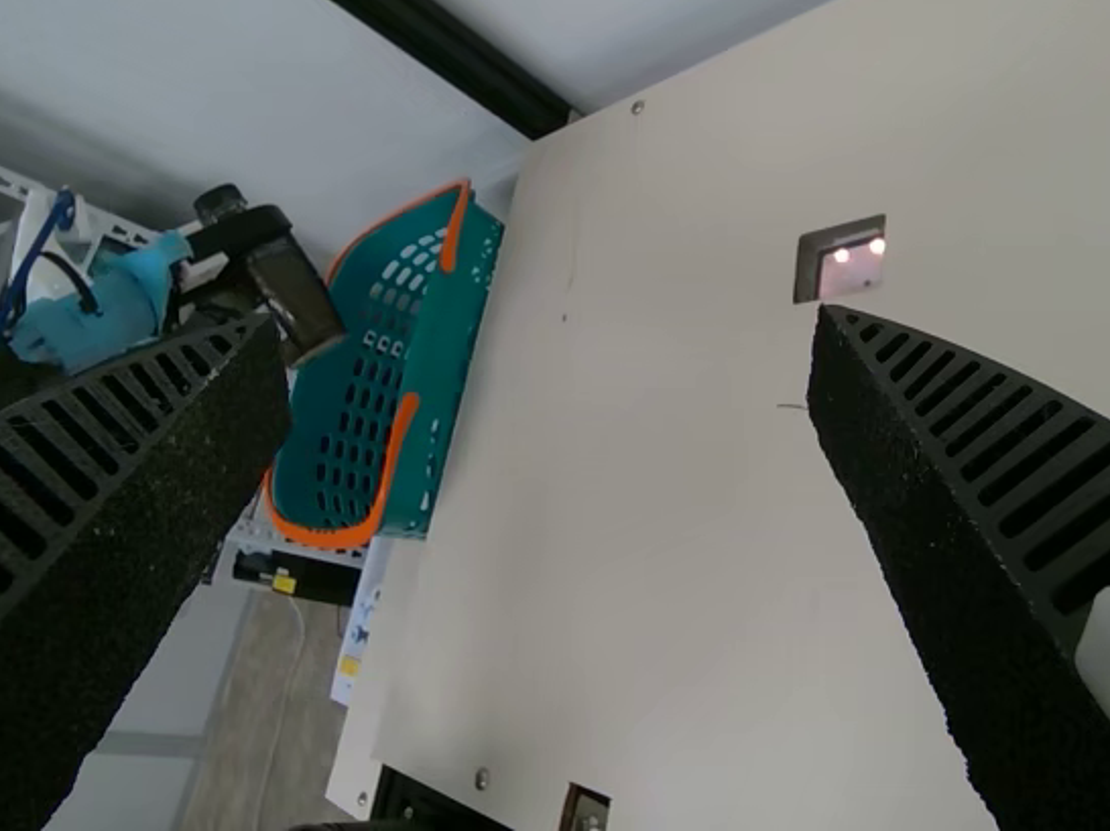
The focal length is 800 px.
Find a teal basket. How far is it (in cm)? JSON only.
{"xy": [356, 470], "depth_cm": 92.3}
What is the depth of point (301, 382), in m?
0.908
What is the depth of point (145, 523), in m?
0.083
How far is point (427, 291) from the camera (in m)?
0.741
